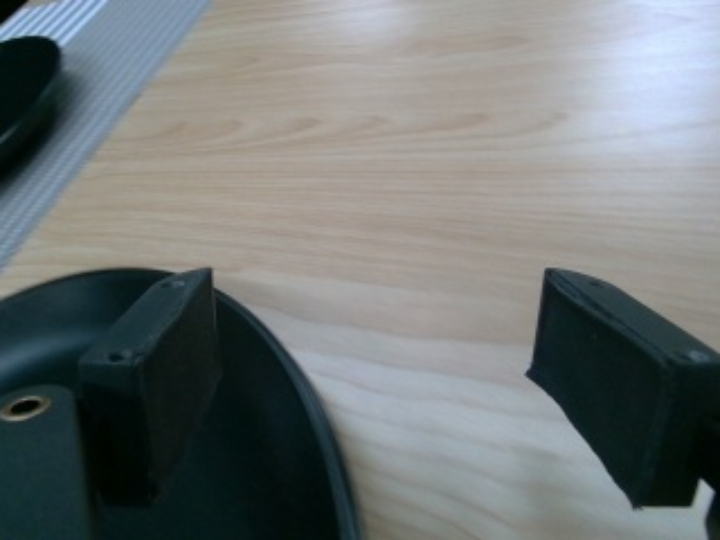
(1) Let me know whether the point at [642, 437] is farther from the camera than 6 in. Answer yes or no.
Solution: no
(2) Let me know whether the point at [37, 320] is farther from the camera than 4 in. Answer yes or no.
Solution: yes
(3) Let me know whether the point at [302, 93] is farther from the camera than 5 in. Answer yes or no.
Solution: yes
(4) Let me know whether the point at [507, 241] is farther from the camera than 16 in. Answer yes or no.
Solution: no
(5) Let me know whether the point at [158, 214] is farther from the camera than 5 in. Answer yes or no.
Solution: yes
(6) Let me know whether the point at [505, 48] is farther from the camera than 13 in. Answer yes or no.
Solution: no
